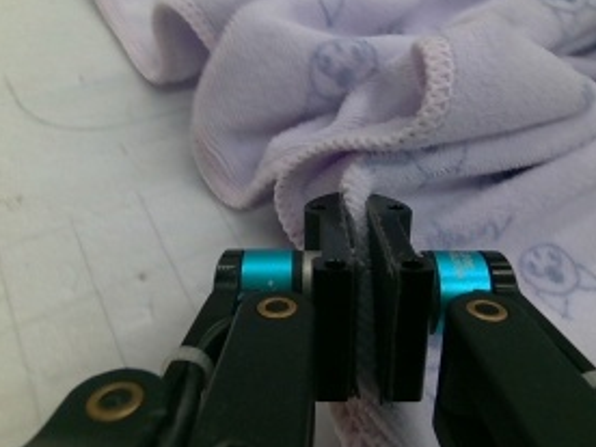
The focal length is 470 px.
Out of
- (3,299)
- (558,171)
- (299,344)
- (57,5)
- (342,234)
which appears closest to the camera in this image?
(299,344)

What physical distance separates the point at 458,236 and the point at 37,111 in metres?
0.140

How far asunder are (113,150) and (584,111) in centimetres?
15.1

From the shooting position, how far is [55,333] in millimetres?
116

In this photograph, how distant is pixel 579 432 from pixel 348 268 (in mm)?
38

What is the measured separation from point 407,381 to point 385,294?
0.58 inches

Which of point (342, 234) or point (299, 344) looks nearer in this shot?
point (299, 344)

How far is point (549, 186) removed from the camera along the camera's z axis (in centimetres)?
14.1

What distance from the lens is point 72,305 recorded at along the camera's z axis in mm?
120

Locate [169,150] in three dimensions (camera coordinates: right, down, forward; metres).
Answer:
(-0.042, -0.024, 0.154)

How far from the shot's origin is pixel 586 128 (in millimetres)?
148

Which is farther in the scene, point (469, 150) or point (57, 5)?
point (57, 5)

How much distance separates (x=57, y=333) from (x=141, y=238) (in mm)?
32

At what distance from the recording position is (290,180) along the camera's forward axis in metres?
0.115

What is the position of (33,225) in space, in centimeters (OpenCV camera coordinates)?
(-7.4, 0.1, 13.2)

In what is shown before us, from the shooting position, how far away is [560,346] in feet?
0.219

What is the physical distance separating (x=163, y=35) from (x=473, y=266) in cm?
12.5

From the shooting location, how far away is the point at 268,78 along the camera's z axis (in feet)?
0.413

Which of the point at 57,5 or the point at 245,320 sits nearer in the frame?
the point at 245,320

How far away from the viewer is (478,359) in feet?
0.201

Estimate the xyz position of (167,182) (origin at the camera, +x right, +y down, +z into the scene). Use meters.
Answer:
(-0.041, -0.013, 0.146)

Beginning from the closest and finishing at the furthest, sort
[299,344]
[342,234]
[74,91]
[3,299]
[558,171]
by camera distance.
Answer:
[299,344] < [342,234] < [3,299] < [558,171] < [74,91]

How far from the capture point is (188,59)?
0.161 meters
